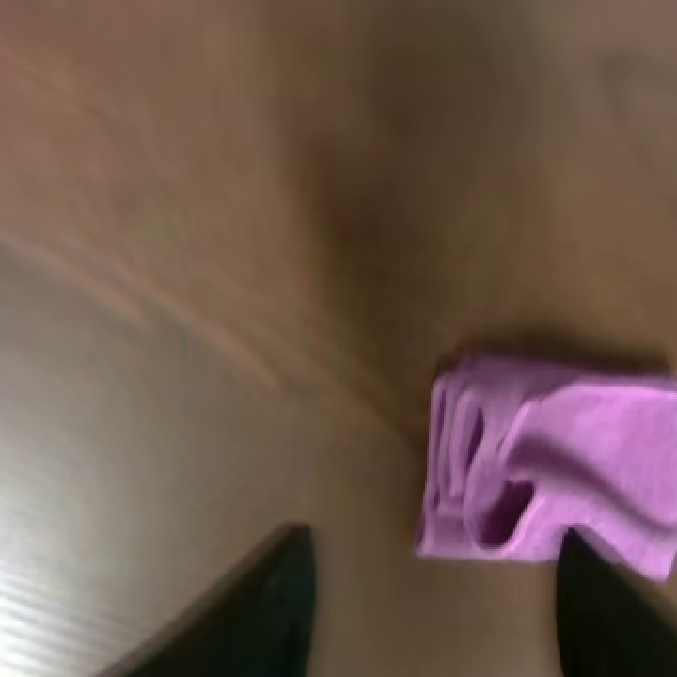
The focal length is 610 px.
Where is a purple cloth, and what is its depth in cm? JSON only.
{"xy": [561, 440], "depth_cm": 31.8}
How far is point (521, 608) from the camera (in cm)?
35.0
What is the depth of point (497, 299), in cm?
33.7
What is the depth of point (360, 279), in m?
0.305
